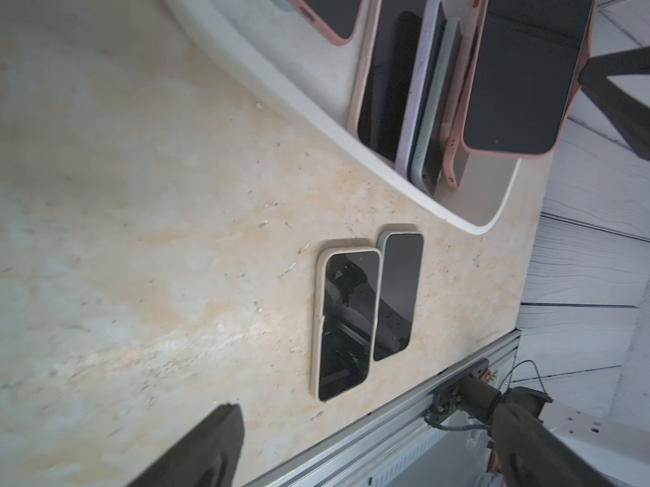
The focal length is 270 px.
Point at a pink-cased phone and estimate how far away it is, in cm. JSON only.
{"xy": [308, 17], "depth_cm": 18.3}
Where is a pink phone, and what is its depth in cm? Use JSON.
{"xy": [332, 16], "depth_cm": 18.9}
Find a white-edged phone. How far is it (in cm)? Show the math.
Location: (349, 272)
Edges: (340, 394), (350, 247)
Apparent size = √((350 − 340)² + (394 − 247)²) = 147 px
Real size ≈ 14.7 cm
Depth = focal length × real size / apparent size = 270 × 14.7 / 147 = 27.0 cm
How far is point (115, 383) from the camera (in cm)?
16.8
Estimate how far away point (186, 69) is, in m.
0.159
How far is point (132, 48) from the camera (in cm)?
14.3
